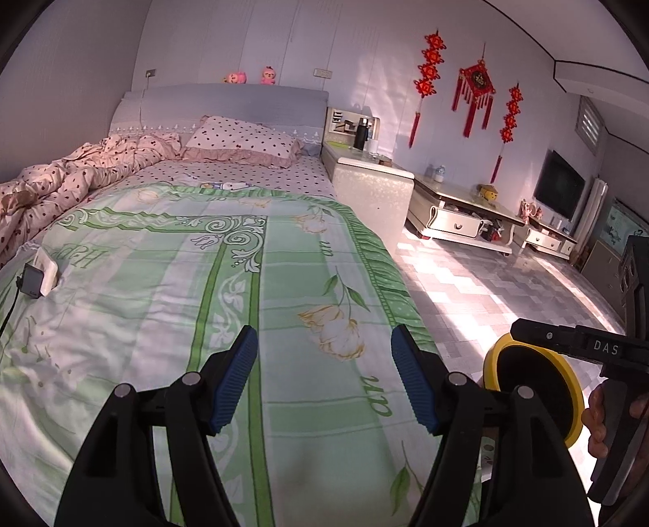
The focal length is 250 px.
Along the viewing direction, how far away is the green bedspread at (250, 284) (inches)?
17.6 inches
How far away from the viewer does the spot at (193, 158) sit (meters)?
1.390 meters
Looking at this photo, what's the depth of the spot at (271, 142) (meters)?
1.494 meters
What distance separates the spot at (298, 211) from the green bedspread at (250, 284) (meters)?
0.333 meters
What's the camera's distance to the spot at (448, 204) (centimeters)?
202.4 centimeters
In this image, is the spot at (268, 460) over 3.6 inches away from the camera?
yes
